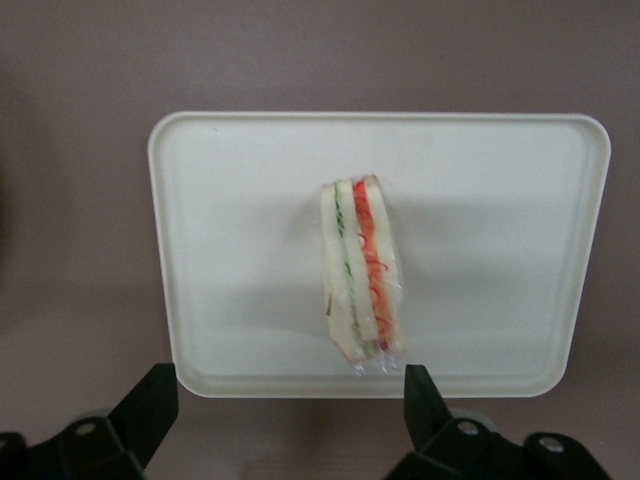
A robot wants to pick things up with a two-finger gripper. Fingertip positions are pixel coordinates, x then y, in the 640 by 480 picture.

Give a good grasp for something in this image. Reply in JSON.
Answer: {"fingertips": [[311, 273], [409, 264]]}

